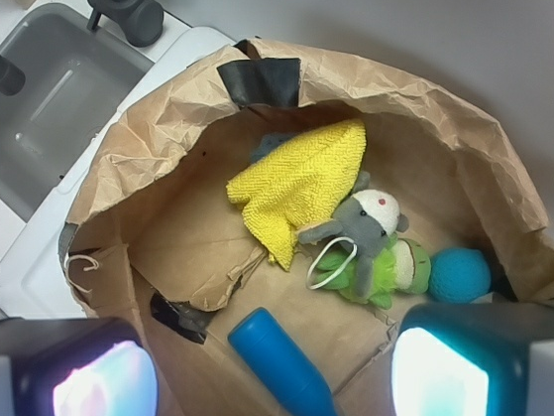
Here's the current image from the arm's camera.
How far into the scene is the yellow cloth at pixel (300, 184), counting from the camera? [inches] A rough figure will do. Estimated at 8 inches.
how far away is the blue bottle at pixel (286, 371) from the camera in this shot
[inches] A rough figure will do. Maybe 8 inches.
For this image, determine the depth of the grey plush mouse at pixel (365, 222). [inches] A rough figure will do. Around 8 inches.
